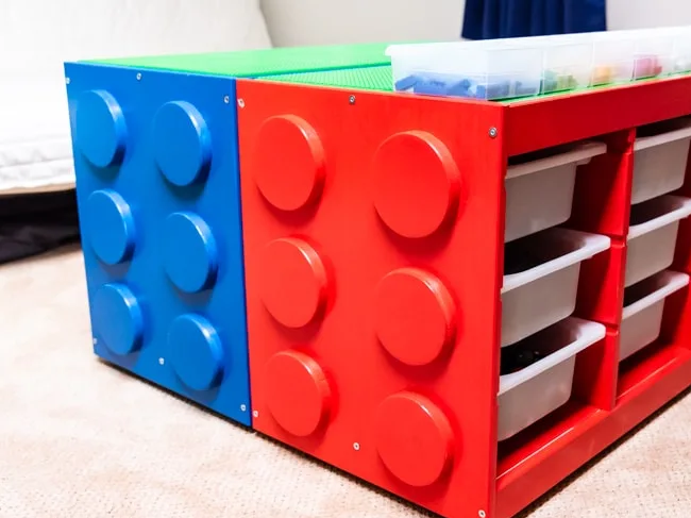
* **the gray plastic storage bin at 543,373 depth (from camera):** 7 ft
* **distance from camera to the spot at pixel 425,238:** 7 ft
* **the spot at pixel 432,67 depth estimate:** 7 ft
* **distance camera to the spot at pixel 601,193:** 7 ft
